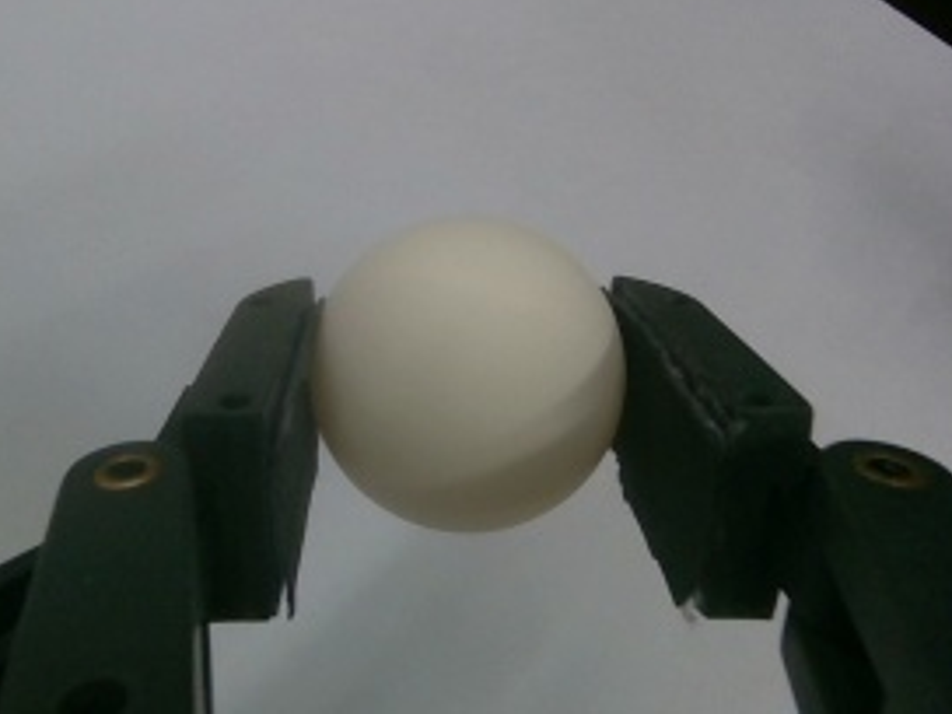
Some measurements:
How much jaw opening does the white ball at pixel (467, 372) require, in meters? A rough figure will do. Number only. 0.03
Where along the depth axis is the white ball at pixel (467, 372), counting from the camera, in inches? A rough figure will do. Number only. 3
